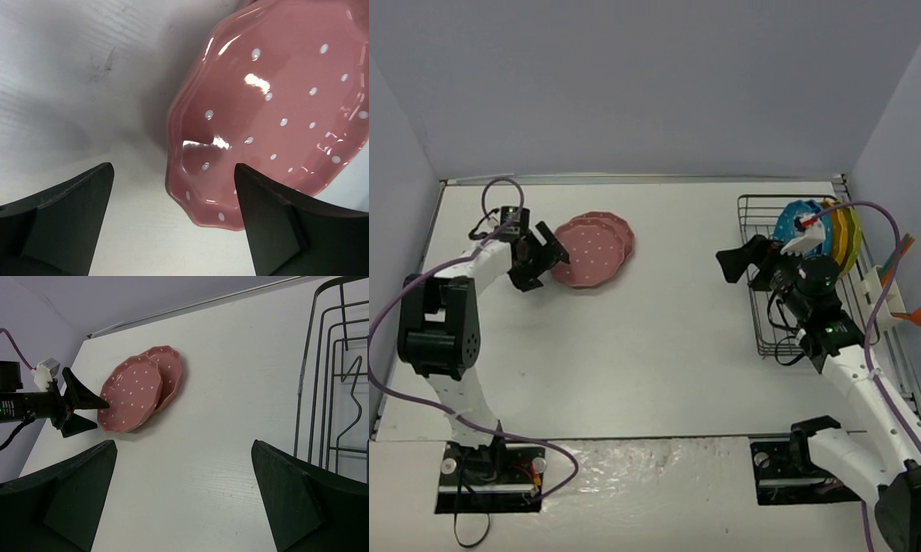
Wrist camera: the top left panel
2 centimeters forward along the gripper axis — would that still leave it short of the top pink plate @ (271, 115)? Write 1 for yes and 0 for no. 1
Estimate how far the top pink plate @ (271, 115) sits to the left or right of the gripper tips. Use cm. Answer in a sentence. The left/right displacement of the top pink plate @ (271, 115) relative to the tool tip is 7.0 centimeters to the right.
